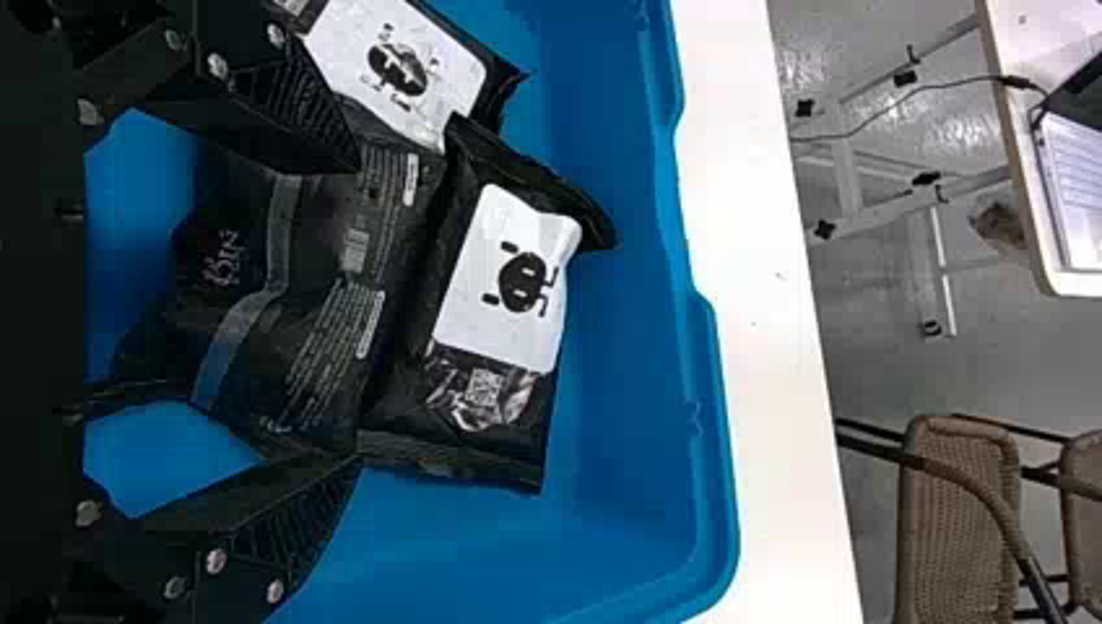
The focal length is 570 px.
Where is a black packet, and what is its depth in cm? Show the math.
Location: (456, 419)
Edge pixels: (444, 475), (537, 164)
Size in pixels = sqrt((537 - 444)^2 + (475 - 164)^2) = 325 px
Physical size: about 13.2 cm
Distance from the camera = focal length * physical size / size in pixels = 570 * 13.2 / 325 = 23.2 cm
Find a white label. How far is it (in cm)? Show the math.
Location: (502, 310)
Edge pixels: (491, 356), (538, 213)
Size in pixels = sqrt((538 - 491)^2 + (356 - 213)^2) = 151 px
Physical size: about 6.0 cm
Distance from the camera = focal length * physical size / size in pixels = 570 * 6.0 / 151 = 22.6 cm
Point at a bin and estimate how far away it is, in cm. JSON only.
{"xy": [609, 549], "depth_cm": 23.7}
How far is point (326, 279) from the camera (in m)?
0.185
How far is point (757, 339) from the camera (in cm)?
36.3
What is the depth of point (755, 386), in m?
0.355
